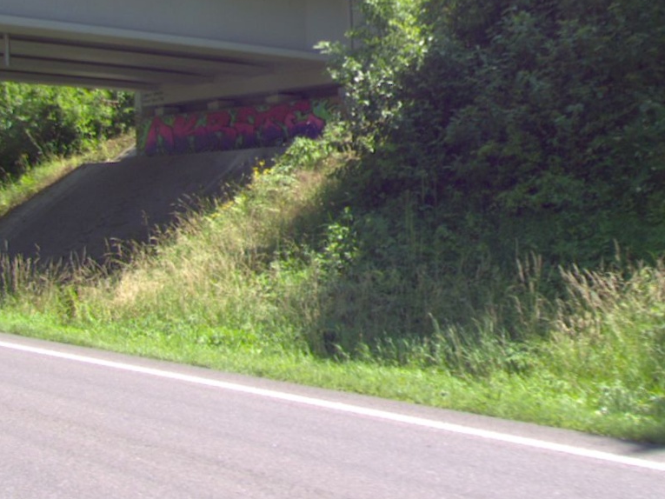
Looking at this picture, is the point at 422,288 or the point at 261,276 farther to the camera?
the point at 261,276

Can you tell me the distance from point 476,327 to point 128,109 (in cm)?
2169

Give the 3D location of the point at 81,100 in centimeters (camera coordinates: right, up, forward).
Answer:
(-766, 443, 2629)

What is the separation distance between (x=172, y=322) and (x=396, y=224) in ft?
11.9

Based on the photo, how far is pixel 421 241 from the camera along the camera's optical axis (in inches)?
480

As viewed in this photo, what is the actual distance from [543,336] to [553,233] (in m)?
3.11

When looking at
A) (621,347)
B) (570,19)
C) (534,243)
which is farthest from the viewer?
(570,19)

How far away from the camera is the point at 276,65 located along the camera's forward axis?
67.9ft

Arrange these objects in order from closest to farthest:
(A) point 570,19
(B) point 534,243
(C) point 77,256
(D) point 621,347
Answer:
(D) point 621,347 → (B) point 534,243 → (A) point 570,19 → (C) point 77,256

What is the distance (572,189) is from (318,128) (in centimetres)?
938

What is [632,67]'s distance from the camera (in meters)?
12.0

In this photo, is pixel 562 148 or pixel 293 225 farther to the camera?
pixel 293 225

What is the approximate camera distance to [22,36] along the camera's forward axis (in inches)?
624

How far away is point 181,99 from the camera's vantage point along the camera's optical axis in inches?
914

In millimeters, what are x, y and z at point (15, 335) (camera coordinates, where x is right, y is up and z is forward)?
(-4186, -1104, 11530)

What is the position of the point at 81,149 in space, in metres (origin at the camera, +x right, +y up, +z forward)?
(-7.69, 2.96, 26.48)

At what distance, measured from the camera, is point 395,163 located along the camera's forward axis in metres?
13.0

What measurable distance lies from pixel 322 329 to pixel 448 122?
4904mm

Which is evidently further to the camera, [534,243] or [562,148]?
[562,148]

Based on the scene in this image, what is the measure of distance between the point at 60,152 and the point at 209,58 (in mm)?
8300

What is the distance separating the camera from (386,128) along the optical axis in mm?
13477

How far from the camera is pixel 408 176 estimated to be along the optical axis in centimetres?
1278

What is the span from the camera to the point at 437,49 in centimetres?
1295
